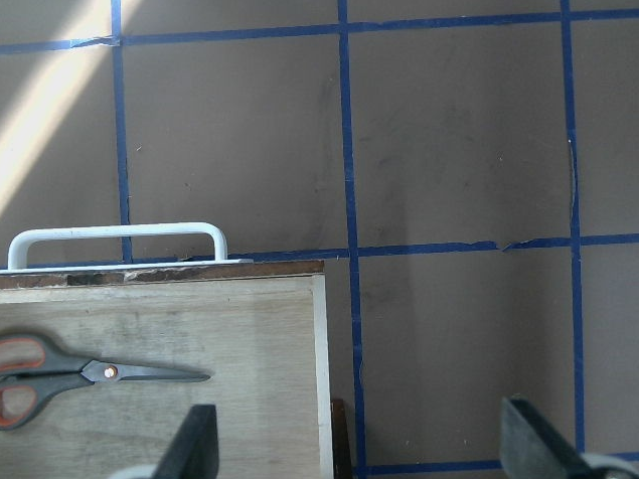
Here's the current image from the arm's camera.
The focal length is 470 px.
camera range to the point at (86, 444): 38.2 cm
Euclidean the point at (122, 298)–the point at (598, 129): 50.1 cm
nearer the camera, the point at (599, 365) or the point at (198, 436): the point at (198, 436)
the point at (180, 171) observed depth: 50.2 cm
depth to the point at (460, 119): 49.6 cm
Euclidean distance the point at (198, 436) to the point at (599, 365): 51.0 cm
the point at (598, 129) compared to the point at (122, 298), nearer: the point at (122, 298)
